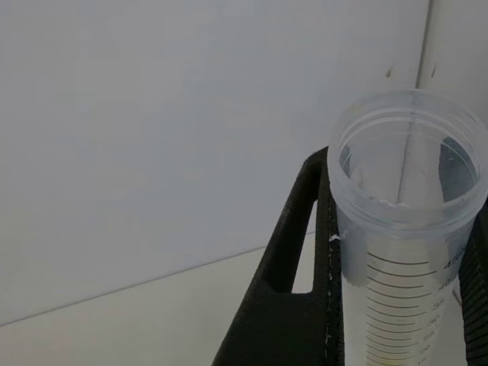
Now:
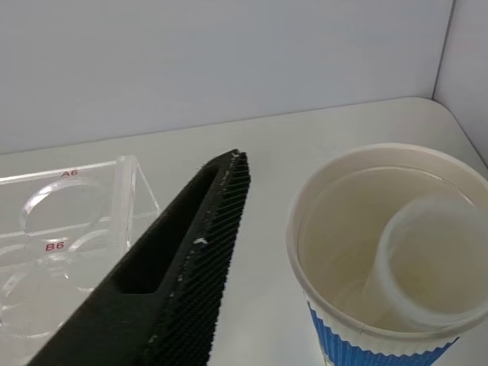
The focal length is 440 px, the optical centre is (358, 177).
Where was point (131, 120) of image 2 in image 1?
[69, 291]
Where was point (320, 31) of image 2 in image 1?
[273, 180]
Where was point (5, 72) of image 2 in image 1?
out of view
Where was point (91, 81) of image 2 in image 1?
[15, 269]
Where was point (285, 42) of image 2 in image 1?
[235, 196]
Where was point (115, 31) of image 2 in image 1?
[37, 223]
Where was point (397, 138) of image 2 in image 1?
hidden
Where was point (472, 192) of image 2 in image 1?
moved
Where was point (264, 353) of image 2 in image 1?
out of view
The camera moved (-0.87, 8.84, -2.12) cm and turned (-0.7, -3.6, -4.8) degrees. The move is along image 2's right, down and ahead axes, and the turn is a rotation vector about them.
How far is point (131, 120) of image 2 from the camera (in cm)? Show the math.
In image 1: (69, 291)
Lens distortion: small
With the camera's turn undone = (69, 291) rotated by (0.7, 3.6, 4.8) degrees = (100, 259)
Parallax in y = 259 − 120 = 139 px
Pixels from centre = 259 − 177 = 82 px
Depth = (focal length × move down − pixels from centre × move ahead) / parallax = (440 × 8.84 − 82 × (-2.12)) / 139 = (3889.6 − (-173.84)) / 139 = 4063.44 / 139 = 29.2 cm
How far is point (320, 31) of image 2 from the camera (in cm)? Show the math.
In image 1: (273, 180)
Lens distortion: small
With the camera's turn undone = (273, 180) rotated by (0.7, 3.6, 4.8) degrees = (302, 169)
Parallax in y = 169 − 31 = 138 px
Pixels from centre = 169 − 177 = -8 px
Depth = (focal length × move down − pixels from centre × move ahead) / parallax = (440 × 8.84 − (-8) × (-2.12)) / 138 = (3889.6 − 16.96) / 138 = 3872.64 / 138 = 28.1 cm
